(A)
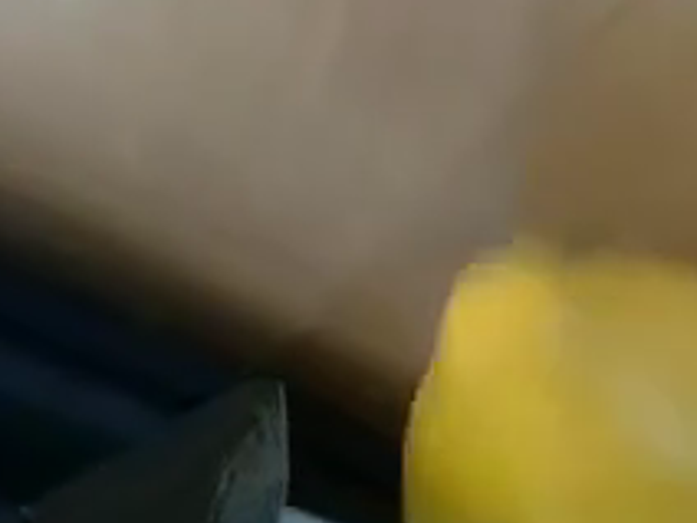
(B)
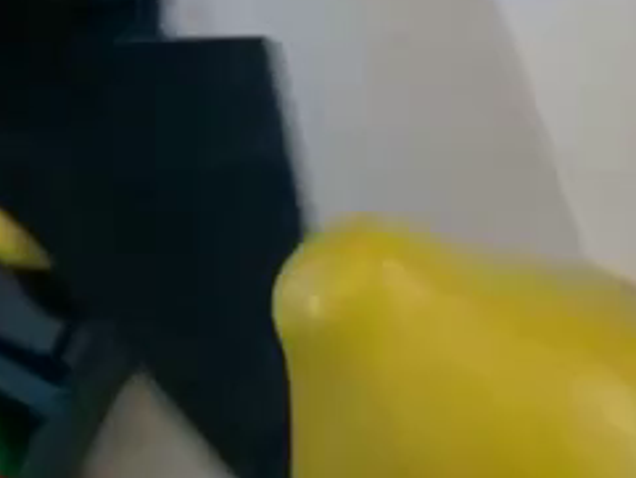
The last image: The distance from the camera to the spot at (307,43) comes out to 29.6cm.
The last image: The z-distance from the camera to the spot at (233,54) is 14.2cm.
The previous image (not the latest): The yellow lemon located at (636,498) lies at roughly 9.1cm from the camera.
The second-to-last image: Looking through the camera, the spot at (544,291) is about 9.9cm away.
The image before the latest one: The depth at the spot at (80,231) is 13.8cm.
